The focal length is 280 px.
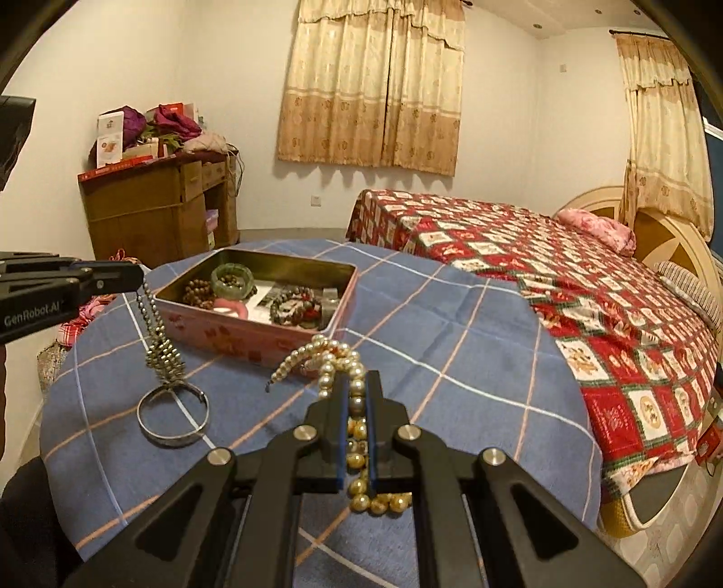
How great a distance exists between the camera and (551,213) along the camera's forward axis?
2.074 metres

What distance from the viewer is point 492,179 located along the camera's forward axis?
2306mm

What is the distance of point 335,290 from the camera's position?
0.339m

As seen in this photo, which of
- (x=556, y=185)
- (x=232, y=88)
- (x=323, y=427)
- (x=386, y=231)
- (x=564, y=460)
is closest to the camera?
(x=323, y=427)

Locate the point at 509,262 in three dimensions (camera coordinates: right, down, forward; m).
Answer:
(0.350, -0.104, 0.542)

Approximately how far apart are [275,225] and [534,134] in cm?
286.7

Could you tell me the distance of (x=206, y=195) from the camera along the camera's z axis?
162.1 cm

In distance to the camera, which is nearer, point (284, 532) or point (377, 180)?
point (284, 532)

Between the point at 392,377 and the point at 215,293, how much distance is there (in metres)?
0.227

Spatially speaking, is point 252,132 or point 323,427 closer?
point 323,427

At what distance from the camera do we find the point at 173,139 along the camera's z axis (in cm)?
106.7

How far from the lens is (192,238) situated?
116.0 cm

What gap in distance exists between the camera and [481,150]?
84.02 inches

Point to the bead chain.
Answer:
[158,334]

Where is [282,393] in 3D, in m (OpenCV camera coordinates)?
(-0.060, 0.071, 0.222)

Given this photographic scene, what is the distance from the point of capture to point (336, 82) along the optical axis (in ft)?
5.356

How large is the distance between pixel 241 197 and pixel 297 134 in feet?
2.327

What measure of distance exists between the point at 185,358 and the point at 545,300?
0.511 metres
